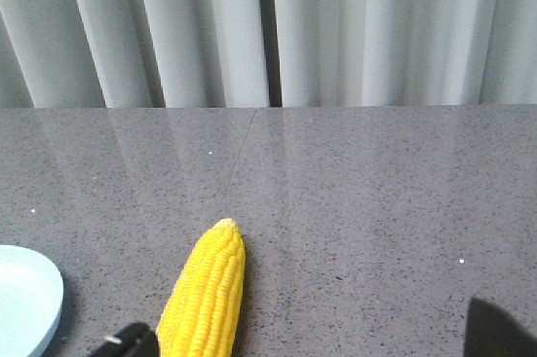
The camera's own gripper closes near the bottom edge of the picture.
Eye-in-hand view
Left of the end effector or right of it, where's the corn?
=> left
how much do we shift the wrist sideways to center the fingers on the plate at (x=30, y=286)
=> left by 22.3cm
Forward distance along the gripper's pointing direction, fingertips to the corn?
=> approx. 16.1cm
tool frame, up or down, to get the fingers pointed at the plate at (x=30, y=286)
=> down
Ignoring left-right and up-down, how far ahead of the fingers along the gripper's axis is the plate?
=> approx. 24.2cm
